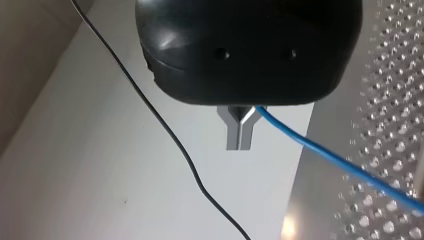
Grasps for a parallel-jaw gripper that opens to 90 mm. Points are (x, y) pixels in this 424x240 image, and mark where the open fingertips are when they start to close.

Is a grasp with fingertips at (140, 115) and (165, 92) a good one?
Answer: Yes

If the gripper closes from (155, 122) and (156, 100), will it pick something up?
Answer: No

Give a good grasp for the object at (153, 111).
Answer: [[144, 116], [165, 101]]

